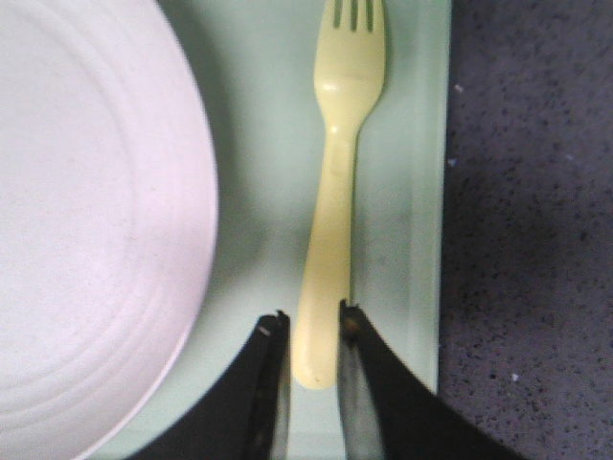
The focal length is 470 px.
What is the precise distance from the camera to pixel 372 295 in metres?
0.192

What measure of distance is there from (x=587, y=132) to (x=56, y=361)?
230mm

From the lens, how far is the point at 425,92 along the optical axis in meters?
0.181

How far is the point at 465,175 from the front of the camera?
19.0 centimetres

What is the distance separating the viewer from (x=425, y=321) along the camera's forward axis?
18.7cm

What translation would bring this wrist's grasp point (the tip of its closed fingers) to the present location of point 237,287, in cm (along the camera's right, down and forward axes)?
(-3.0, -0.4, 7.6)

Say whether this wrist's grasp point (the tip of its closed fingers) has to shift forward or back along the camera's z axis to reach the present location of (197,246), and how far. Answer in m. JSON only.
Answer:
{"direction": "forward", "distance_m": 0.050}

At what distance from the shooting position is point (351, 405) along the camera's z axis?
3.68 inches

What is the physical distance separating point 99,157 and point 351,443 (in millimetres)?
143

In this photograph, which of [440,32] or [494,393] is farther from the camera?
[494,393]

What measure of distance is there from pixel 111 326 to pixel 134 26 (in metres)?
0.113

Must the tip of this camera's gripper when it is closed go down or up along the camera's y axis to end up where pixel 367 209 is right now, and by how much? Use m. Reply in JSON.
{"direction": "up", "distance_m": 0.036}

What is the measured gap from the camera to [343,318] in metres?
0.107

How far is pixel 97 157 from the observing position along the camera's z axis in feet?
0.604

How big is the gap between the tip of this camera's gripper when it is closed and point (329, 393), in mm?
89

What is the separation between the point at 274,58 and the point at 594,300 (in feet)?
0.527

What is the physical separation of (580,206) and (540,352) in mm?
61

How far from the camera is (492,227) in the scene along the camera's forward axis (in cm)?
19.1

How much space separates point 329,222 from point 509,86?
8.9 centimetres

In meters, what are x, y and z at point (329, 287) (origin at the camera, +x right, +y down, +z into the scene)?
(0.011, 0.027, 0.188)

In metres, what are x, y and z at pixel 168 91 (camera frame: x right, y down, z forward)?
(-0.048, -0.045, 0.167)

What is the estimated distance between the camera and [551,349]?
0.195 metres

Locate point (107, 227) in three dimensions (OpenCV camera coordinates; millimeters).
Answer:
(-77, 3, 187)
